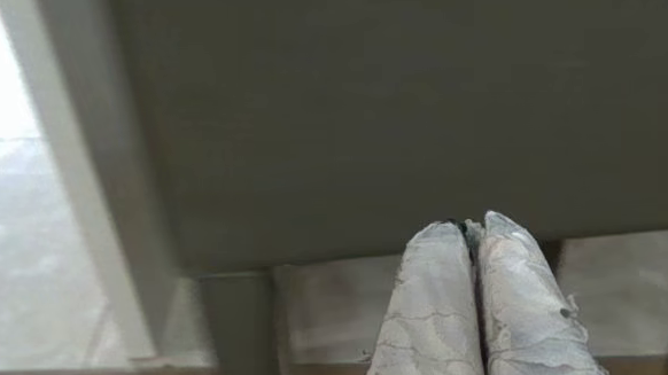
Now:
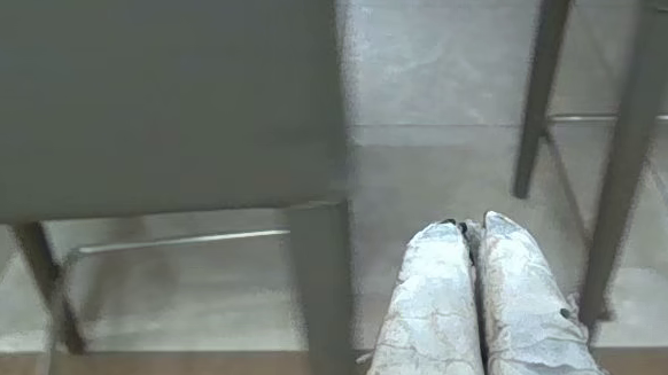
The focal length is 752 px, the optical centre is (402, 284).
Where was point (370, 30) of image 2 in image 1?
hidden
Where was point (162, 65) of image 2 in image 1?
out of view
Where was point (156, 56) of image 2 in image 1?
out of view
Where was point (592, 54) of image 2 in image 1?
out of view
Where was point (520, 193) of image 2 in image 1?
out of view
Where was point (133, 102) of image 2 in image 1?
out of view
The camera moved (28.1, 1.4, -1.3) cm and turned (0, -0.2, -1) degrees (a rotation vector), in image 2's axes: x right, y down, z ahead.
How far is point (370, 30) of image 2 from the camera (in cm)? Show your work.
Match in image 1: hidden, so can't triangulate
Depth by eye ≈ 177.3 cm
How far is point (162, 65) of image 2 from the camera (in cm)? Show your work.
Match in image 1: out of view, so can't triangulate
Depth by eye ≈ 37.6 cm
